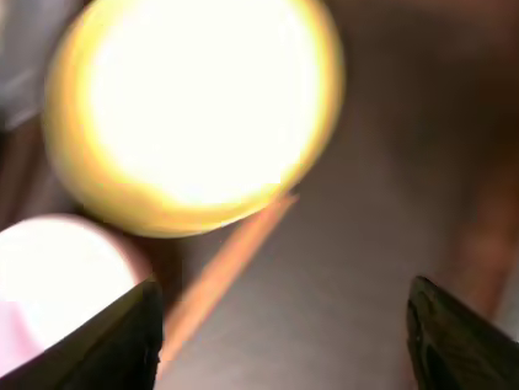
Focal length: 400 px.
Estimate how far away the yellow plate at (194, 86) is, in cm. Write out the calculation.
Physical span ~ 21.9 cm
Opposite edges: (53, 162), (332, 22)
Span in pixels = sqrt((332 - 53)**2 + (162 - 22)**2) = 312 px
Distance from the camera = focal length * physical span / span in pixels = 400 * 21.9 / 312 = 28.1 cm
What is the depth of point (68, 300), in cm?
26.2
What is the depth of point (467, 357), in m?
0.065
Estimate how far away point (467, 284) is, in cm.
23.9
